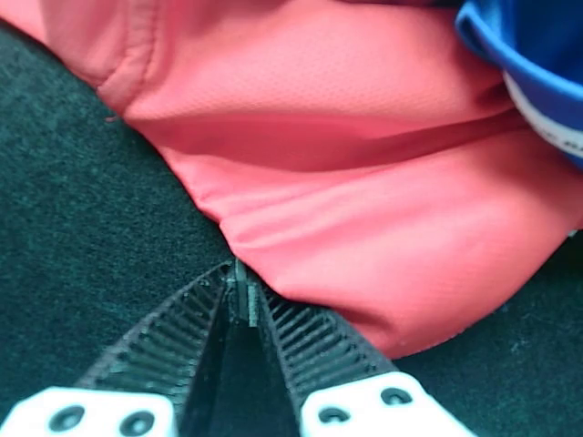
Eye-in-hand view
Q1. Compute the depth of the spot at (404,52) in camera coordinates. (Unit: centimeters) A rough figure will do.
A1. about 11 centimetres

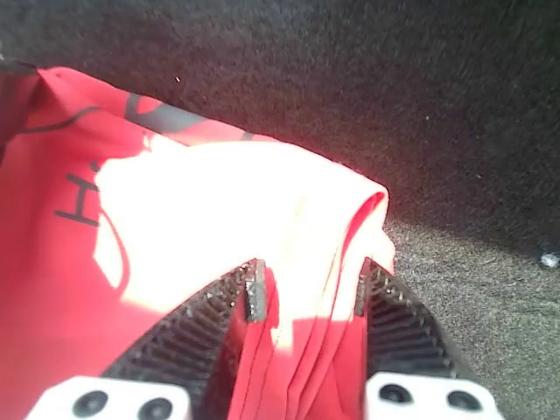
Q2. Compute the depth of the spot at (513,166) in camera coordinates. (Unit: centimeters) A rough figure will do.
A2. about 17 centimetres

